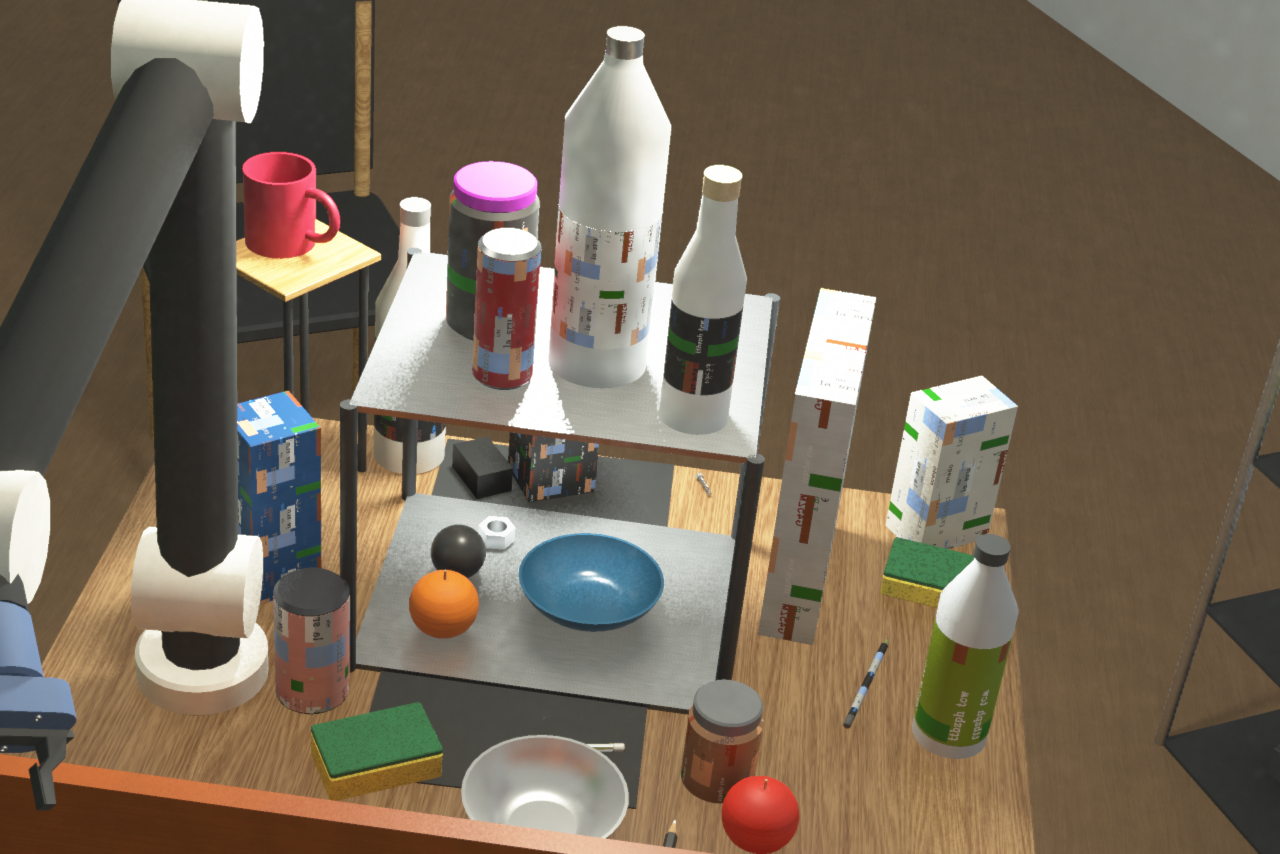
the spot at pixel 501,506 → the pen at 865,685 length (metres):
0.43
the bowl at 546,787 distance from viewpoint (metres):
1.69
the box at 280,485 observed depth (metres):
1.81
